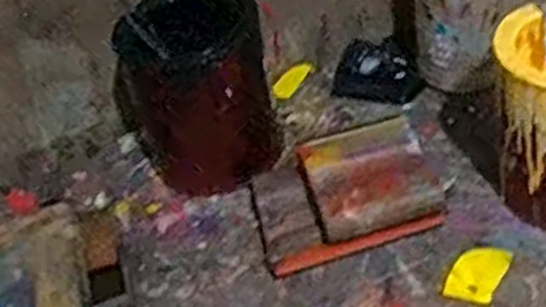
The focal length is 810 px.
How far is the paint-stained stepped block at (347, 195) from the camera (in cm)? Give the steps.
Endpoints: (256, 223), (437, 163)
Real span ≈ 14.4 cm
Span in pixels = √((437 − 256)² + (223 − 163)²) = 191 px
Depth = focal length × real span / span in pixels = 810 × 14.4 / 191 = 61.1 cm
